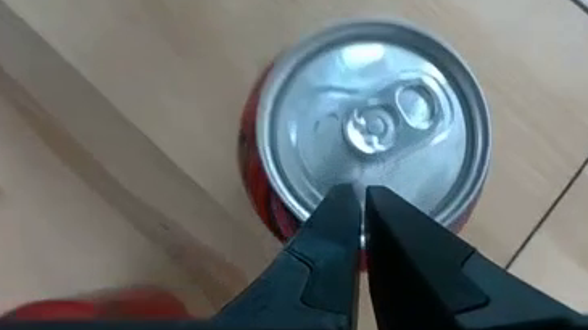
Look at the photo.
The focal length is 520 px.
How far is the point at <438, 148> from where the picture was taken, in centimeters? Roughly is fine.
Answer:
13cm.
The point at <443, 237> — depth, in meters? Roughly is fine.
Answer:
About 0.08m.
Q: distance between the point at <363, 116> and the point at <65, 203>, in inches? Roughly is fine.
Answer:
Close to 8in.
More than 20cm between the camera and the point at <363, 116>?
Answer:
No.
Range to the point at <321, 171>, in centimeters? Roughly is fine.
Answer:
Around 12cm.
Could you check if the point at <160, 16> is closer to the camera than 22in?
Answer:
Yes.
